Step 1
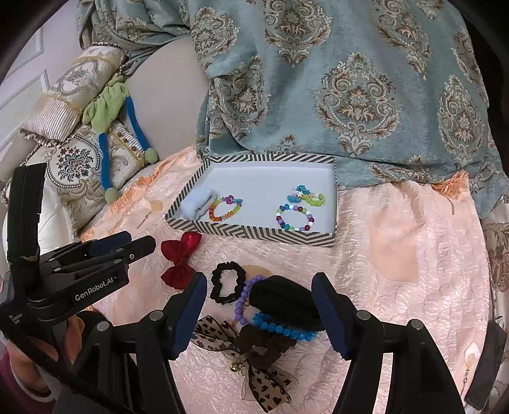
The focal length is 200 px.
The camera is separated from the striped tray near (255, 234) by 32.6 centimeters.
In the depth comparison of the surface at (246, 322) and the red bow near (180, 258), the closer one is the surface at (246, 322).
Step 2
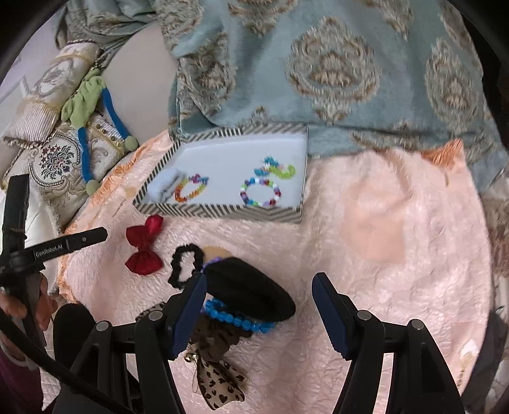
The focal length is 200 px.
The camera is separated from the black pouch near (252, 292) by 18.5 centimeters.
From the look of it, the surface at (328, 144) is 35.1 centimeters from the camera.
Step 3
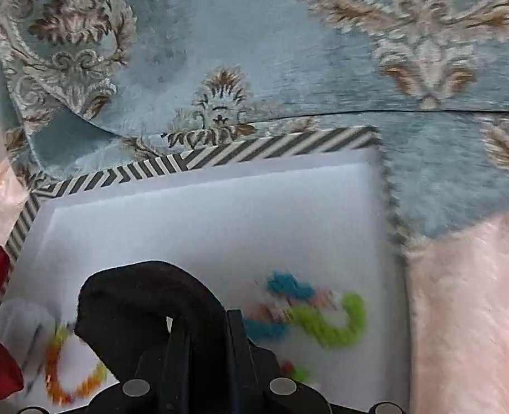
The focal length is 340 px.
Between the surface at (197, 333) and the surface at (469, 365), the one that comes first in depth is the surface at (197, 333).
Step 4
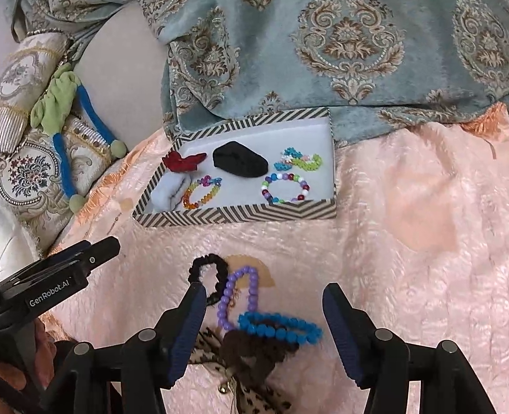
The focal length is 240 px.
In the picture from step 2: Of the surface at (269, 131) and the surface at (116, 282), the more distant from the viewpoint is the surface at (269, 131).
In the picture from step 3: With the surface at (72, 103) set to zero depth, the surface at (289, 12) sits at -8.1 centimeters.
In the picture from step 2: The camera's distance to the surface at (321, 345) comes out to 16.4 centimeters.
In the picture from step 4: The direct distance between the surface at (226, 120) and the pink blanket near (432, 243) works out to 47.5 centimeters.
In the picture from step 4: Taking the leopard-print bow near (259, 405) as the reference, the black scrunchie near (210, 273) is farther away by 14.5 centimeters.
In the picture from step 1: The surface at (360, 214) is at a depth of 30.7 centimeters.
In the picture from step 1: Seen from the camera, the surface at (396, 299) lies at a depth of 20.5 centimeters.
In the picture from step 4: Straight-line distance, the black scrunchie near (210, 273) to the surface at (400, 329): 22.3 centimeters.
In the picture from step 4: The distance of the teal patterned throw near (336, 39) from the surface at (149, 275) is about 51.4 centimeters.
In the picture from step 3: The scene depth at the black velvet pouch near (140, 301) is 12.4 centimeters.
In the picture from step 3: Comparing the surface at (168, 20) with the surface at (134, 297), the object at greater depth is the surface at (168, 20).
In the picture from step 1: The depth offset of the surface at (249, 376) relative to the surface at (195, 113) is -42.4 centimeters.
